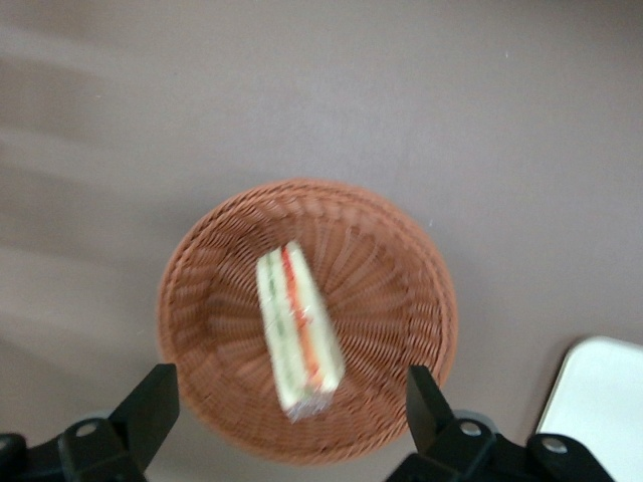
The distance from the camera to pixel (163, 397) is 13 centimeters.
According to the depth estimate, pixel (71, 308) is 43 centimeters from the camera.
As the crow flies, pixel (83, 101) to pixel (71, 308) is 22 centimeters.
